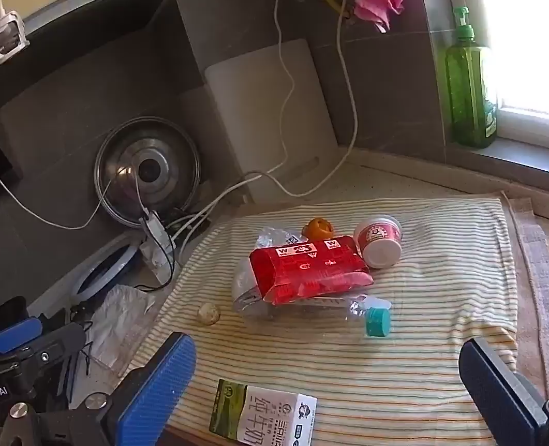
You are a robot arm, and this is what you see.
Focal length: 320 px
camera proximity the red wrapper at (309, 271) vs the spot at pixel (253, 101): The red wrapper at (309, 271).
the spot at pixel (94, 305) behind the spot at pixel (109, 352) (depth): 14.5 cm.
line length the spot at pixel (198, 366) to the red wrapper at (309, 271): 20.7 cm.
